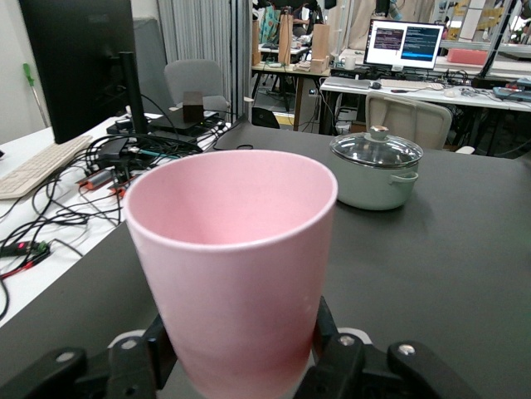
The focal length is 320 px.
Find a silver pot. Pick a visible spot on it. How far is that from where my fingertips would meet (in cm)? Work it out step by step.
Where the fingertips would meet: pixel (247, 324), depth: about 16.4 cm
Silver pot: pixel (373, 164), depth: about 76.5 cm
Forward = object depth - fingertip depth = 76.5 - 16.4 = 60.1 cm
Right of the fingertips: about 26.2 cm
Down from the fingertips: about -15.5 cm
Total distance = sqrt(forward^2 + right^2 + down^2) = sqrt(60.1^2 + 26.2^2 + (-15.5)^2) = 67.4 cm
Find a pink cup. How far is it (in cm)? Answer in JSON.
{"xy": [231, 226], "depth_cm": 14.3}
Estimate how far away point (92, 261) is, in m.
0.647
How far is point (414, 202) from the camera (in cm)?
89.7
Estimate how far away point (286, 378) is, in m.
0.113
